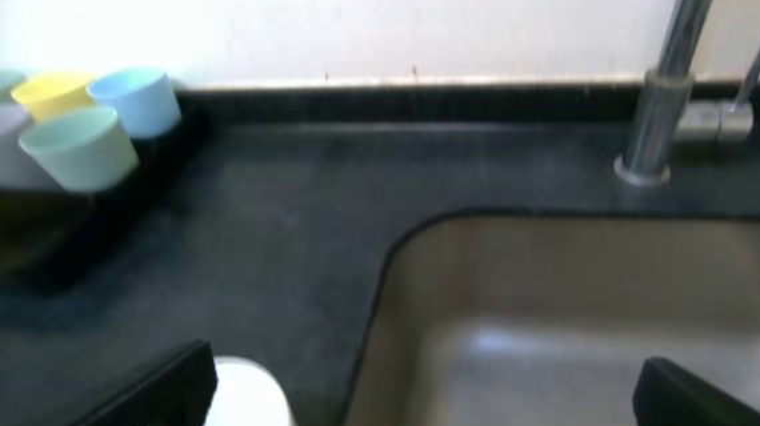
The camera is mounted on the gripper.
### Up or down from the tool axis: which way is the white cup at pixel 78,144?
down

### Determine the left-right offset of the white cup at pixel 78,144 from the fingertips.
left: 0.296 m

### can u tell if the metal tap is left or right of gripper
right

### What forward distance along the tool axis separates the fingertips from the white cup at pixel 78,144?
0.274 m

